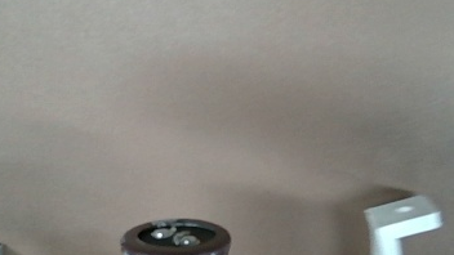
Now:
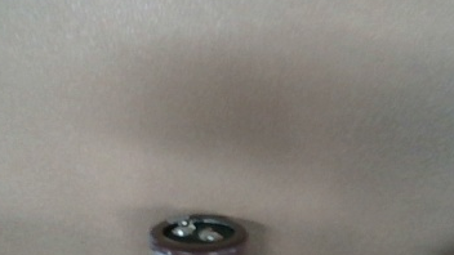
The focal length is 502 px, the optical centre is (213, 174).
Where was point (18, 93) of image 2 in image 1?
[42, 72]
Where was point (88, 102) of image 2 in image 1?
[91, 81]
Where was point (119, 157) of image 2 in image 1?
[111, 122]
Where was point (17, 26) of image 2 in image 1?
[45, 24]
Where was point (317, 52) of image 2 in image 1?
[253, 58]
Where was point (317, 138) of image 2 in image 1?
[251, 117]
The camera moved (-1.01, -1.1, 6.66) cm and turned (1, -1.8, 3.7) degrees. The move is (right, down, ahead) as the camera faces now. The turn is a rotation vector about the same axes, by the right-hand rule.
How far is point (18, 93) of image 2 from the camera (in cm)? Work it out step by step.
Match in image 1: (42, 72)
Lens distortion: small
Corrected for the turn = (42, 72) rotated by (-1, 1.8, -3.7) degrees = (54, 93)
Parallax in x = 54 - 18 = 36 px
Pixels from centre = 54 - 213 = -159 px
Depth = (focal length * move right - pixels from centre * move ahead) / parallax = (502 * (-1.01) - (-159) * 6.66) / 36 = (-507.02 - (-1058.94)) / 36 = 551.92 / 36 = 15.3 cm
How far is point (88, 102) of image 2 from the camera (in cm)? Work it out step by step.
Match in image 1: (91, 81)
Lens distortion: small
Corrected for the turn = (91, 81) rotated by (-1, 1.8, -3.7) degrees = (103, 98)
Parallax in x = 103 - 88 = 15 px
Pixels from centre = 103 - 213 = -110 px
Depth = (focal length * move right - pixels from centre * move ahead) / parallax = (502 * (-1.01) - (-110) * 6.66) / 15 = (-507.02 - (-732.6)) / 15 = 225.58 / 15 = 15.0 cm
